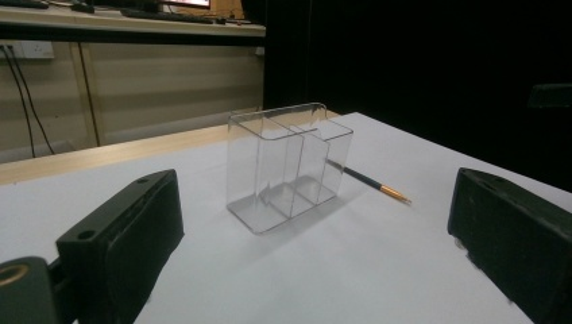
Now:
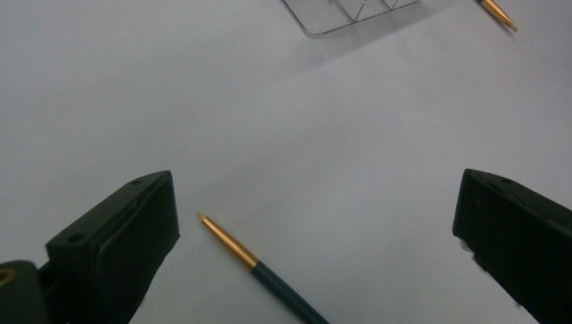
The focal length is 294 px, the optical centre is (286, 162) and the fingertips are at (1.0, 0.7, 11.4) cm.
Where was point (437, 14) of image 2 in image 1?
[351, 202]
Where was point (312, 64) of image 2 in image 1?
[262, 253]
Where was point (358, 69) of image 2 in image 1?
[299, 251]
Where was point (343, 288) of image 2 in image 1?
out of view
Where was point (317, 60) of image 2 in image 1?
[265, 250]
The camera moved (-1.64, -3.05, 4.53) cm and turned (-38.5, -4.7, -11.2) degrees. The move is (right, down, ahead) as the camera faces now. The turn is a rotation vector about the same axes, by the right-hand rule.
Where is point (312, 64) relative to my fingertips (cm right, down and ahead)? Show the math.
In image 1: (262, 253)
Lens distortion: small
Corrected for the turn = (262, 253) rotated by (38.5, 4.7, 11.2) degrees = (289, 44)
Disparity in x = 289 - 312 = -23 px
Pixels from centre = 289 - 286 = 3 px
Depth = (focal length * move right - pixels from centre * move ahead) / disparity = (294 * (-1.64) - 3 * 4.53) / (-23) = (-482.16 - 13.59) / (-23) = -495.75 / (-23) = 21.6 cm
Right of the camera = (x - centre x) * depth / focal length = (312 - 286) * 21.6 / 294 = 1.9 cm
Down from the camera = (y - centre y) * depth / focal length = (64 - 162) * 21.6 / 294 = -7.2 cm
Offset = (right, down, depth) - fingertips = (1.9, -7.2, 21.6) - (1.0, 0.7, 11.4) = (0.9, -7.9, 10.2) cm
If I closed now, would that point be between the fingertips? no
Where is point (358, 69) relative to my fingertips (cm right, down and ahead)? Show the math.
In image 1: (299, 251)
Lens distortion: small
Corrected for the turn = (299, 251) rotated by (38.5, 4.7, 11.2) degrees = (327, 50)
Disparity in x = 327 - 358 = -31 px
Pixels from centre = 327 - 286 = 41 px
Depth = (focal length * move right - pixels from centre * move ahead) / disparity = (294 * (-1.64) - 41 * 4.53) / (-31) = (-482.16 - 185.73) / (-31) = -667.89 / (-31) = 21.5 cm
Right of the camera = (x - centre x) * depth / focal length = (358 - 286) * 21.5 / 294 = 5.3 cm
Down from the camera = (y - centre y) * depth / focal length = (69 - 162) * 21.5 / 294 = -6.8 cm
Offset = (right, down, depth) - fingertips = (5.3, -6.8, 21.5) - (1.0, 0.7, 11.4) = (4.3, -7.5, 10.1) cm
If I closed now, would that point be between the fingertips? no
